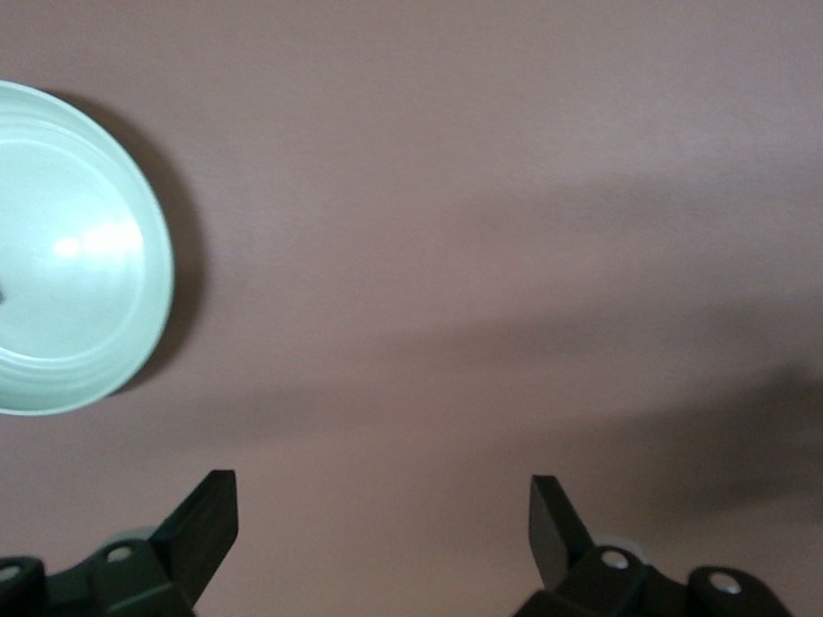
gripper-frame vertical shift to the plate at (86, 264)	up by 3.2 inches
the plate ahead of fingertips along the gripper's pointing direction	6.2 inches
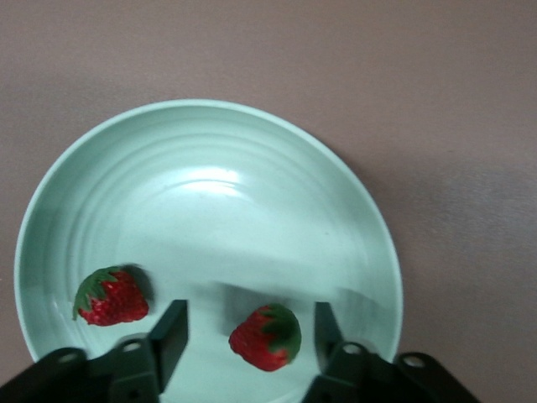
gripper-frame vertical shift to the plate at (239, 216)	up by 2.2 inches
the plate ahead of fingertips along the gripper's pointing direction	0.7 inches
